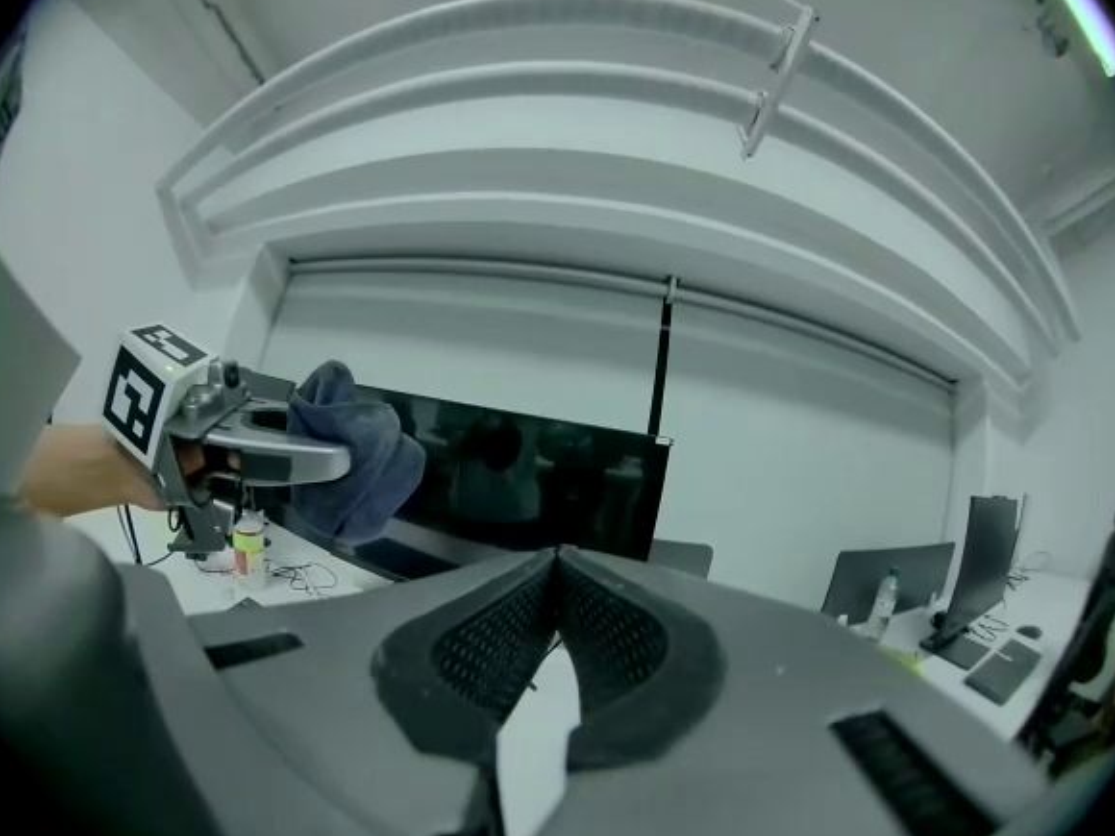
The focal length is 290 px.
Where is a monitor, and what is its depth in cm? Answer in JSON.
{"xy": [523, 475], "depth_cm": 46.5}
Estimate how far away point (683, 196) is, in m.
0.750
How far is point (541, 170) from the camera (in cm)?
76.1
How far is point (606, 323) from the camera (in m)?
0.942
